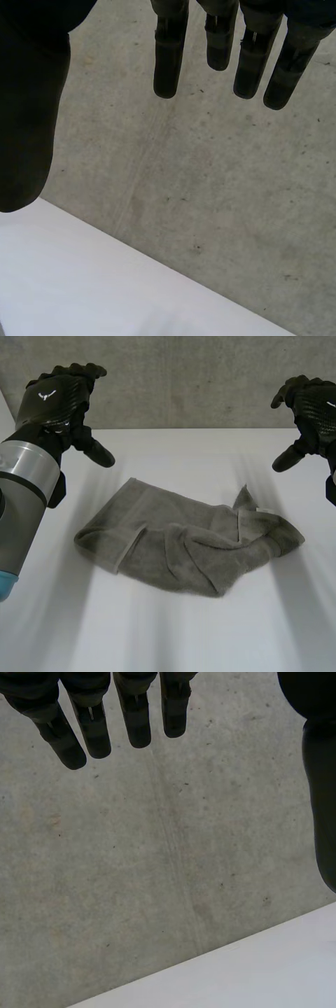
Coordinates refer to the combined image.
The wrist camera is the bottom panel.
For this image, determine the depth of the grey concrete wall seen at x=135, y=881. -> Approximately 66.1 cm.
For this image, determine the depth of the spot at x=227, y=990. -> Approximately 49.5 cm.
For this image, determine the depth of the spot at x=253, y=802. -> Approximately 73.1 cm.
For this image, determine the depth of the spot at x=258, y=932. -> Approximately 71.0 cm.
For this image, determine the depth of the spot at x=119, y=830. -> Approximately 65.9 cm.
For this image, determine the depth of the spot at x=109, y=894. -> Approximately 64.7 cm.
